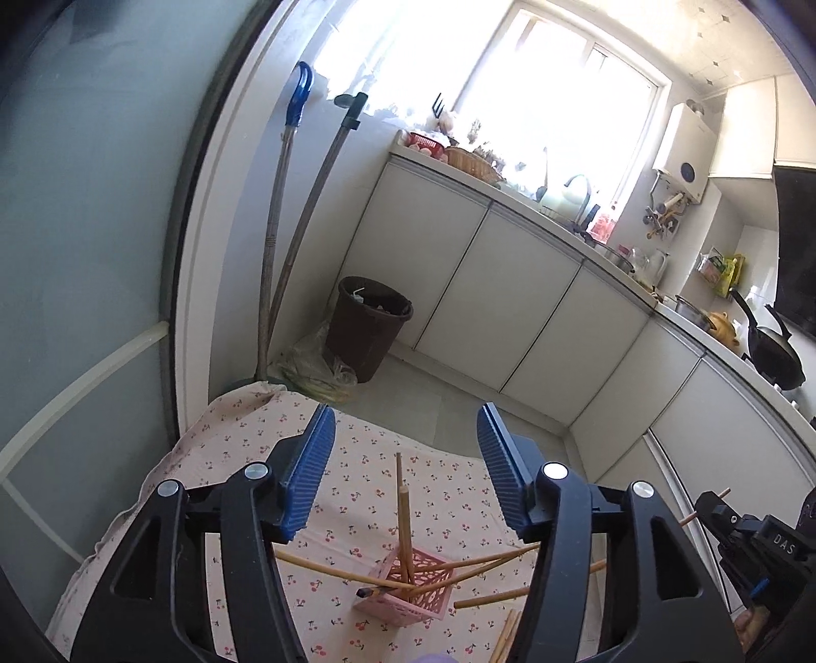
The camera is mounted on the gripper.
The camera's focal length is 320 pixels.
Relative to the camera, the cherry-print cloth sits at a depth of 0.356 m.
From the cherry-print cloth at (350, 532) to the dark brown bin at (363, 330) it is 0.658 m.
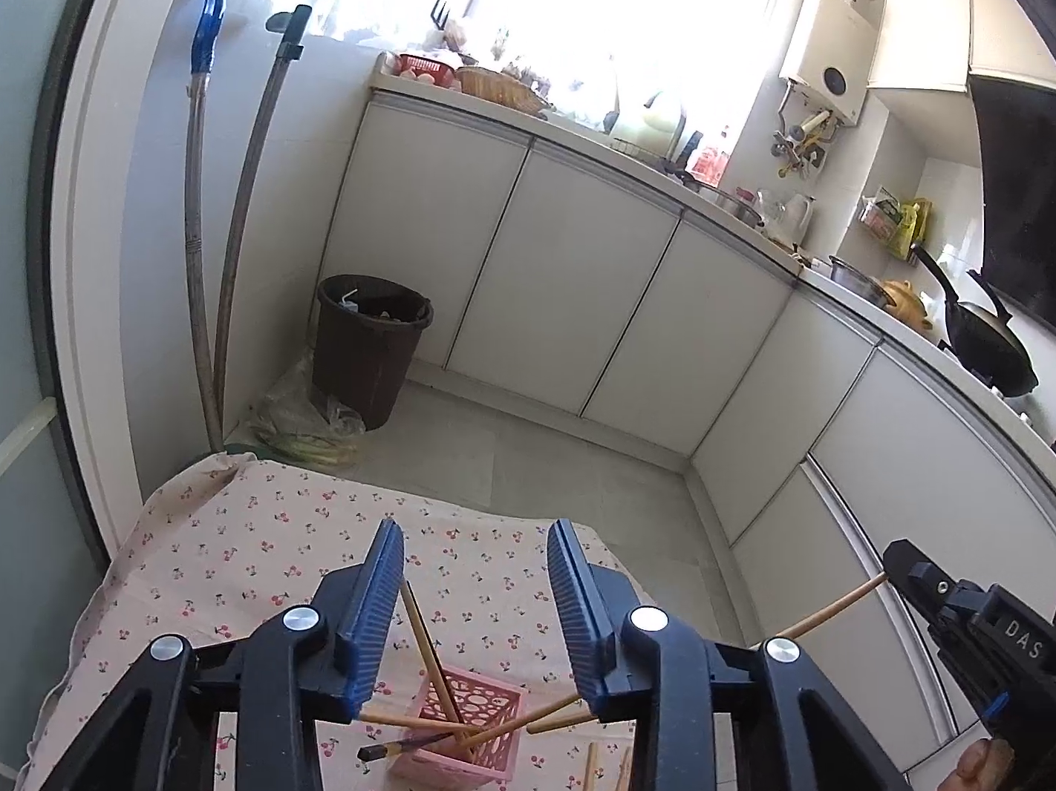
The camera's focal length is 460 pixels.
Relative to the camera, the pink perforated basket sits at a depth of 0.303 m.
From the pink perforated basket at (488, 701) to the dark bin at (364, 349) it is 0.734 m.
